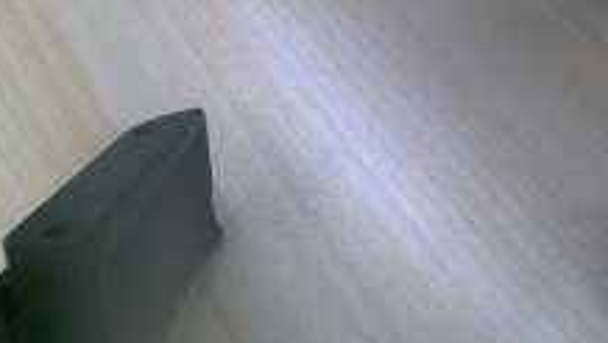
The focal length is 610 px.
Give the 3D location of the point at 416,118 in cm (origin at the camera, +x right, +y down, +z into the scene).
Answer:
(2.1, -1.0, 11.0)

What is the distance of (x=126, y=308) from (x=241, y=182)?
4.3 centimetres

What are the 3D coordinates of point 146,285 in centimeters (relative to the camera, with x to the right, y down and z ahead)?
(-1.8, 1.3, 7.5)

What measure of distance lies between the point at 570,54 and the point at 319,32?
0.164 feet

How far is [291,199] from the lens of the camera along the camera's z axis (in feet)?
0.354

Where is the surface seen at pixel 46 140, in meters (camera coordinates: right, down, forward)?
(-0.047, -0.006, 0.120)

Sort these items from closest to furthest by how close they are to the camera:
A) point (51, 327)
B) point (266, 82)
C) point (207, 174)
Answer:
point (51, 327)
point (207, 174)
point (266, 82)

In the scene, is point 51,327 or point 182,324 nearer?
point 51,327

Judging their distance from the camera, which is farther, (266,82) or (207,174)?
(266,82)

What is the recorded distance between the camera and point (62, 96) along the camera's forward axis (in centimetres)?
12.3

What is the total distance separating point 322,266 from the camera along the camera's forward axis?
103mm

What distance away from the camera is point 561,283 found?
9.5 cm

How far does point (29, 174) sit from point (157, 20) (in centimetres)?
3.8

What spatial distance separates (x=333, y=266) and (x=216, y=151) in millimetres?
31

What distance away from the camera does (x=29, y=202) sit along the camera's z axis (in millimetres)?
115

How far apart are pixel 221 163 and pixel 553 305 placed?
0.062 m

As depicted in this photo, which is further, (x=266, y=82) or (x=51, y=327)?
(x=266, y=82)

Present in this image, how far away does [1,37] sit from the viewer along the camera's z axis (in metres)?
0.131

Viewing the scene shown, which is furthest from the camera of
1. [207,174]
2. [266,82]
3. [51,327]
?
[266,82]

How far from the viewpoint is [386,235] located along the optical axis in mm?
103

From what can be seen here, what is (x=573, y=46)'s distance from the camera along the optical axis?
0.364 ft

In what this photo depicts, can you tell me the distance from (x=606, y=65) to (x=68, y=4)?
0.364 ft

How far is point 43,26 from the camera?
0.131 meters
